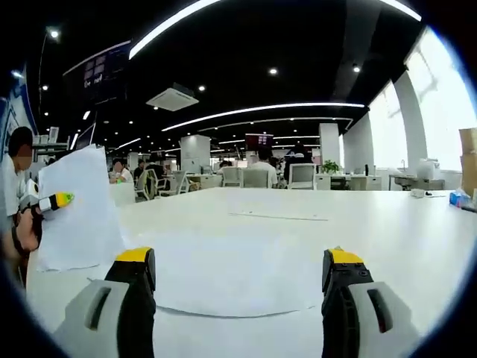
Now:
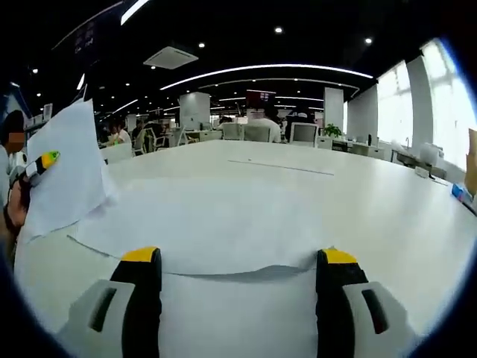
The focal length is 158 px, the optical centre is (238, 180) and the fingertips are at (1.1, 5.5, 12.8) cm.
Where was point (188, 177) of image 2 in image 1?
[193, 231]
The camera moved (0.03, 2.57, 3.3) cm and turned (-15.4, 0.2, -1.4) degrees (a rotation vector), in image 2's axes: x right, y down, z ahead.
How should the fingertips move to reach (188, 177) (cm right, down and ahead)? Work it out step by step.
In image 1: (193, 231)
Lens distortion: small
Without the rotation = (193, 231) rotated by (15.4, -0.2, 1.4) degrees = (194, 186)
Parallax in y = 186 - 177 = 9 px, too small to triangulate
Estimated depth: about 31.2 cm
Right of the camera: about -10.2 cm
Down from the camera: about -0.8 cm
From the fingertips = (right, down, depth) - fingertips = (-10.2, -0.8, 31.2) - (1.1, 5.5, 12.8) = (-11.3, -6.3, 18.4) cm
Between the fingers? no
